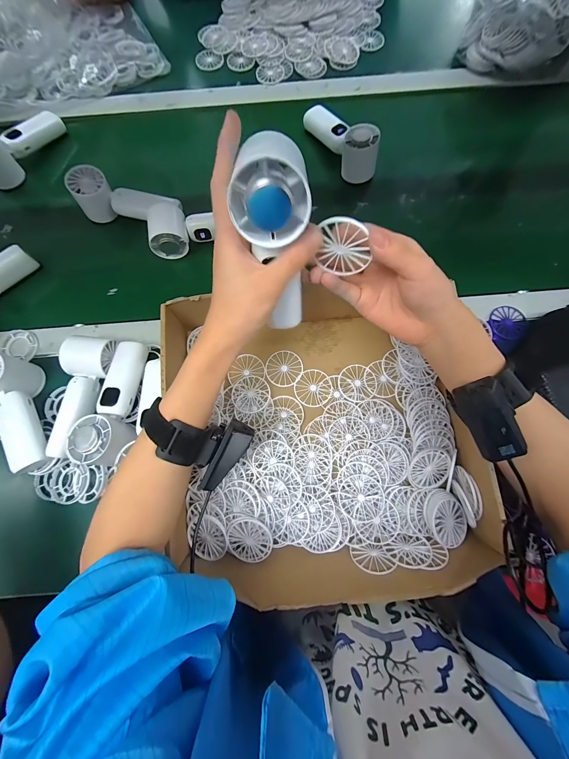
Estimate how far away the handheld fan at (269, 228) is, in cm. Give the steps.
Edges: (271, 131), (271, 327)
True size ≈ 16.5 cm
Size in the image = 327 − 131 = 196 px
Focal length ≈ 280 px
Distance from the camera = focal length × true size ÷ size in the image = 280 × 16.5 ÷ 196 = 23.6 cm
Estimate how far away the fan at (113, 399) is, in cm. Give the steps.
Edges: (145, 344), (80, 464)
True size ≈ 16.6 cm
Size in the image = √((145 − 80)² + (464 − 344)²) = 136 px
Distance from the camera = focal length × true size ÷ size in the image = 280 × 16.6 ÷ 136 = 34.2 cm
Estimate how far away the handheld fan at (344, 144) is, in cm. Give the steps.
Edges: (303, 124), (378, 152)
True size ≈ 12.8 cm
Size in the image = √((378 − 303)² + (152 − 124)²) = 80 px
Distance from the camera = focal length × true size ÷ size in the image = 280 × 12.8 ÷ 80 = 44.8 cm
